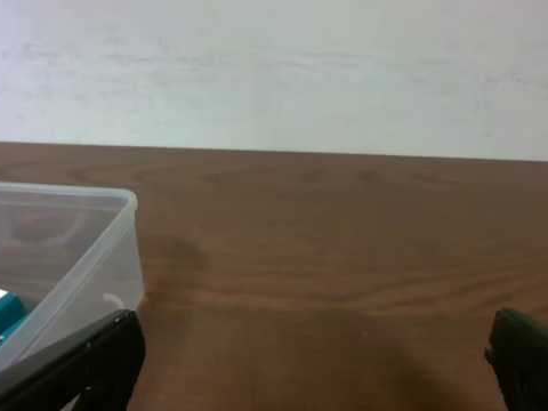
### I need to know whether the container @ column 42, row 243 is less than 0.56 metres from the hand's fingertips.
yes

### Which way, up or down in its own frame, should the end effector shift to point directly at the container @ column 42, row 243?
down

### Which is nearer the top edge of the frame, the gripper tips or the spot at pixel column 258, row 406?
the gripper tips

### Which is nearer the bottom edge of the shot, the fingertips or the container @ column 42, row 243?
the fingertips

